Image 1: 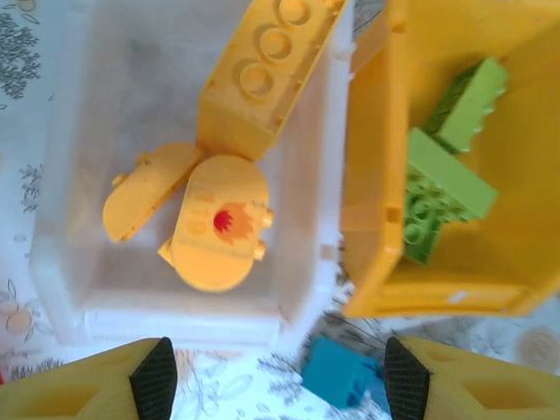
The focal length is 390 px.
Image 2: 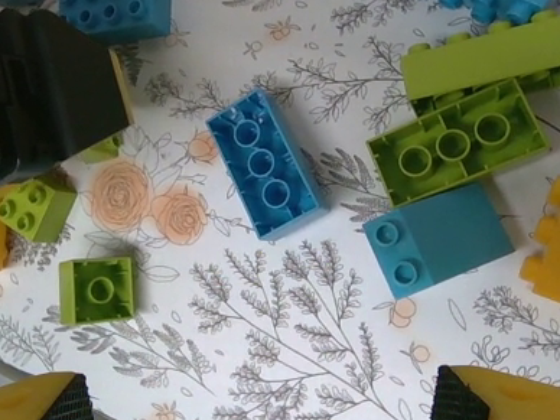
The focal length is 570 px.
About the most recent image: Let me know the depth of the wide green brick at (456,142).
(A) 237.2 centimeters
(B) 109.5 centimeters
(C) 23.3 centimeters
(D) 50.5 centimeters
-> C
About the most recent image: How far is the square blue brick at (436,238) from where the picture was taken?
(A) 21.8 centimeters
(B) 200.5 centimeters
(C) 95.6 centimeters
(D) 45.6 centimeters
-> A
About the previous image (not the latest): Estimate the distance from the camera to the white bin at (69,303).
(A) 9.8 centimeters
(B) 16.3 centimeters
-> B
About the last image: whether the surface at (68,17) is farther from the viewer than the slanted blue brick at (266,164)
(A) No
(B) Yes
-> B
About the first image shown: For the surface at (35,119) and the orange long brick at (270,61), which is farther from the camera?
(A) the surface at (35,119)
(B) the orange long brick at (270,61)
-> A
